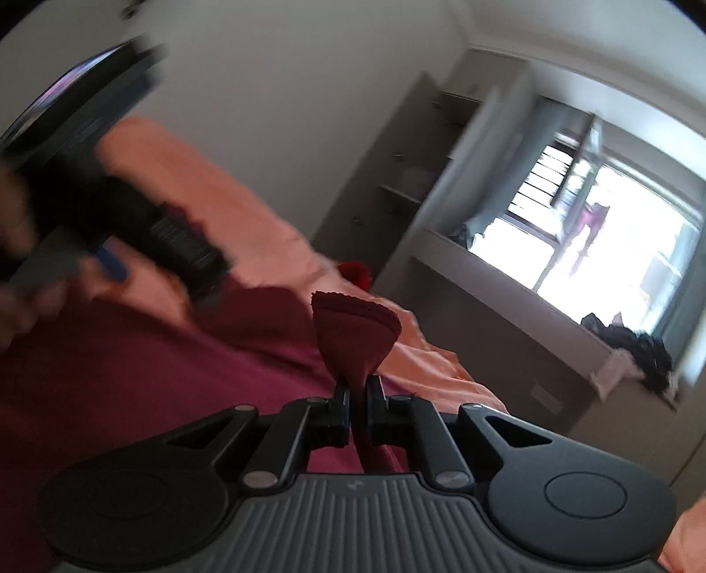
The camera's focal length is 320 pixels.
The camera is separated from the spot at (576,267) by 2.19 meters.
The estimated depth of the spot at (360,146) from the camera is 1.93 meters.
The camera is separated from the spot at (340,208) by 2.14 meters.
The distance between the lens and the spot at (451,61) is 1.90 meters.
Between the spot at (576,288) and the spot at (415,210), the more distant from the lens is the spot at (576,288).
